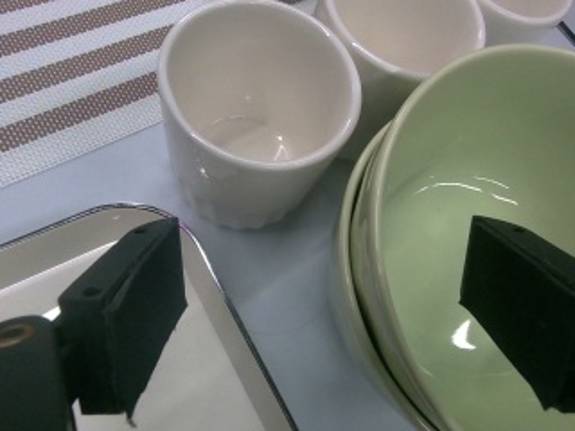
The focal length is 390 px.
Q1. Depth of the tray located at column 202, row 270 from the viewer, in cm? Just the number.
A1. 14.2

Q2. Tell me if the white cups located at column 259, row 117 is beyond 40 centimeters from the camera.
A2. no

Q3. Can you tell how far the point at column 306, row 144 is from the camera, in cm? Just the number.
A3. 16.6

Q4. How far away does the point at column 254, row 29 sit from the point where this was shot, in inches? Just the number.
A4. 5.3

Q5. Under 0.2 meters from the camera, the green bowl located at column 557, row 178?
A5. yes

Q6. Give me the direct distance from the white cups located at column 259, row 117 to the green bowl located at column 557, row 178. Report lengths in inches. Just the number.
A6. 4.9

